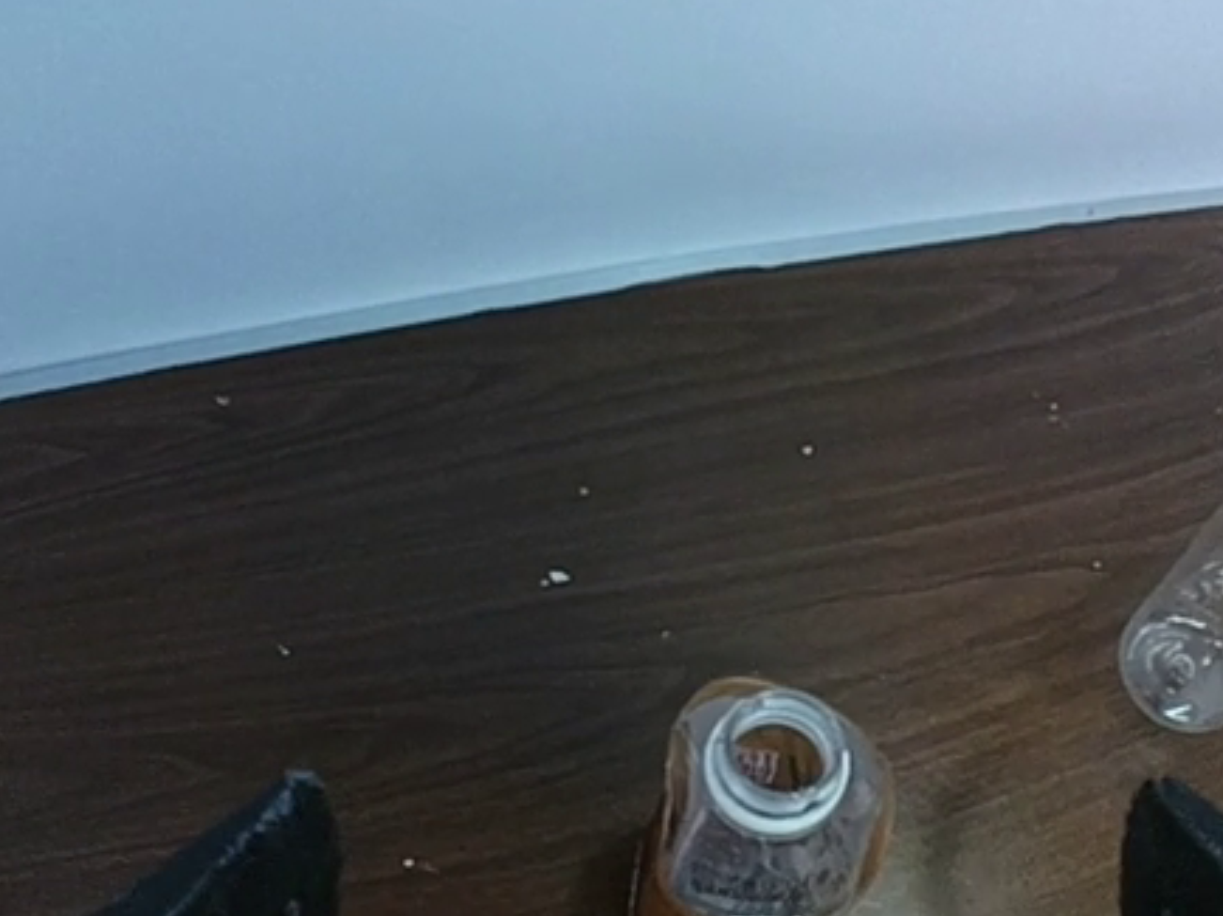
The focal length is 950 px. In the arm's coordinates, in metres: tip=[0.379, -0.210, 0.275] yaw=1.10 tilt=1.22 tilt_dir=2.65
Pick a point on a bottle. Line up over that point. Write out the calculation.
Bottle: pixel (767, 838)
Spot straight below the gripper: below the picture
Error right in the picture: about 0.014 m
Error up in the picture: about 0.030 m
Picture right, in the arm's axes = (cos(yaw), sin(yaw)) = (cos(1.10), sin(1.10)) = (0.454, 0.891)
Picture up, in the arm's axes = (-sin(yaw), cos(yaw)) = (-0.891, 0.454)
Move = error right * picture right + error up * picture up = 0.014 * (0.454, 0.891) + 0.030 * (-0.891, 0.454) = (-0.020, 0.026) m
New position = tip + move = (0.379, -0.210) + (-0.020, 0.026) = (0.359, -0.184) m
Distance to move = sqrt((-0.020)^2 + 0.026^2) = 0.033 m
Lined up before moving (within 0.02 m)? 0.033 >= 0.02, so no
